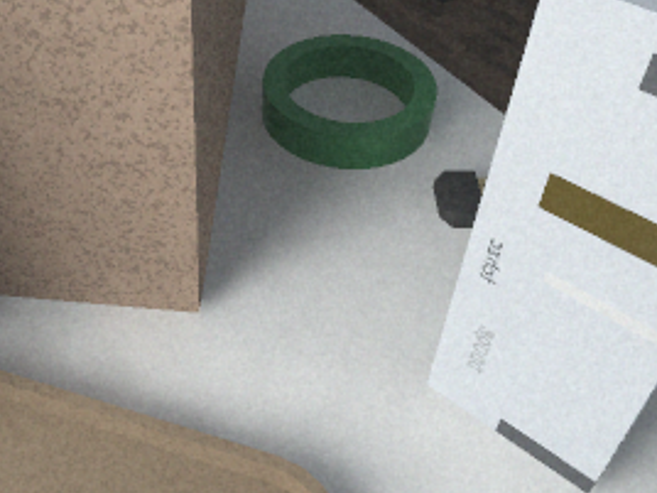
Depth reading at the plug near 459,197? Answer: Somewhere near 455 mm.
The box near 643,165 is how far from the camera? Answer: About 258 mm from the camera.
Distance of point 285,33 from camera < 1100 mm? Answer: Yes
